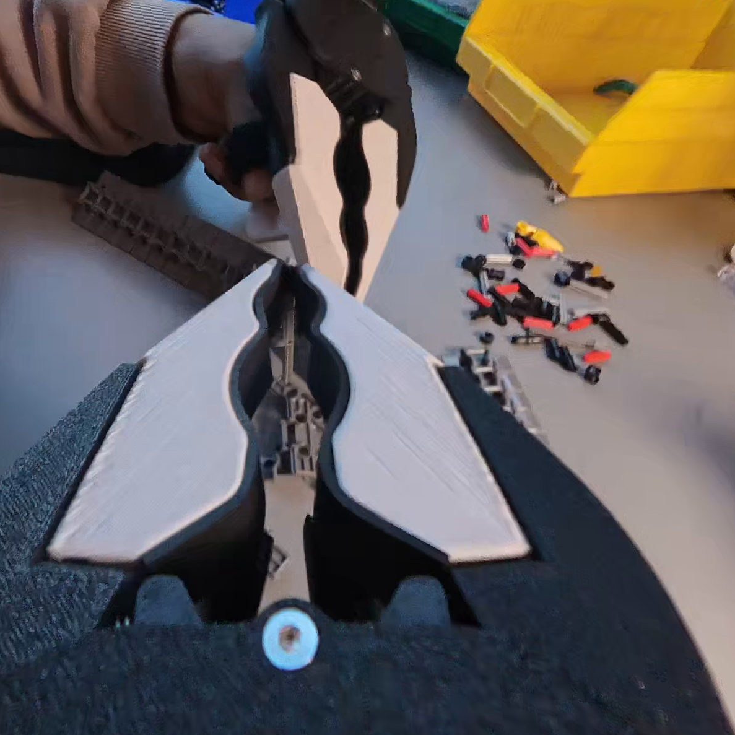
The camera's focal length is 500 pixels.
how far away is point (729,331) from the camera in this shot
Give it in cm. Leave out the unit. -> 34.2
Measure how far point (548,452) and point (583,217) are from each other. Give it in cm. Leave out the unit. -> 36.0
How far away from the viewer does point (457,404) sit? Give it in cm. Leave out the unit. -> 9.1
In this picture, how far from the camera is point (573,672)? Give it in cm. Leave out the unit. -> 6.0
